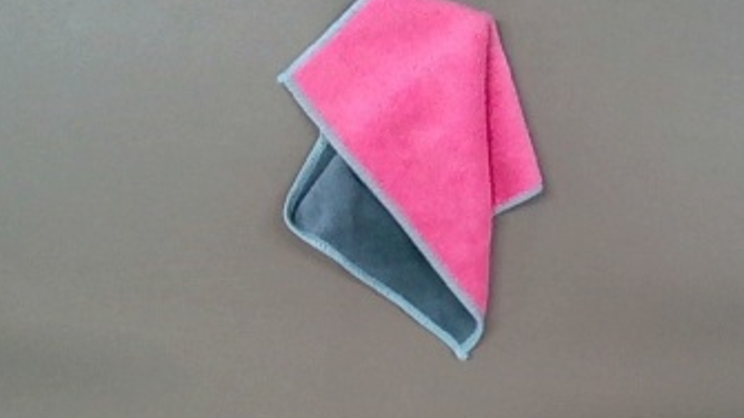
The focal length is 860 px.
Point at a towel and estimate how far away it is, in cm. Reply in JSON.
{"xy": [414, 165], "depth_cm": 54.2}
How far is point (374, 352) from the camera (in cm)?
57.9
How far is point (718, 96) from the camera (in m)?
0.541
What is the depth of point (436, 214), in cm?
54.7
